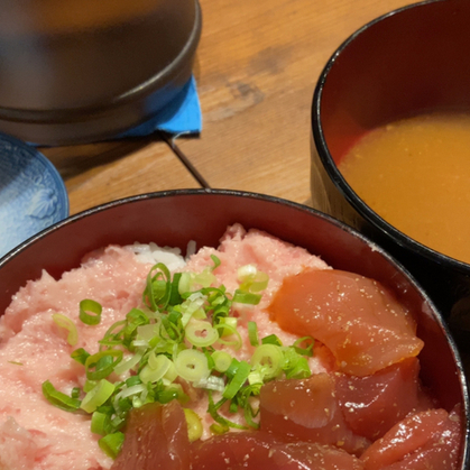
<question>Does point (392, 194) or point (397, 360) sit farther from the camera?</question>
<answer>That would be point (392, 194).</answer>
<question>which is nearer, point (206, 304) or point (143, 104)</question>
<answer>The nearer one is point (206, 304).</answer>
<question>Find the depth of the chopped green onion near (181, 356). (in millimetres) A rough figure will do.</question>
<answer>It's roughly 253 millimetres from the lens.</answer>
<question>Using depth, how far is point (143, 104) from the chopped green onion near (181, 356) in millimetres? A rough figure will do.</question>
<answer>142 millimetres or so.</answer>
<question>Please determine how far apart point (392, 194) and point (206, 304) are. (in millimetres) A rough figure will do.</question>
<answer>roughly 84 millimetres</answer>
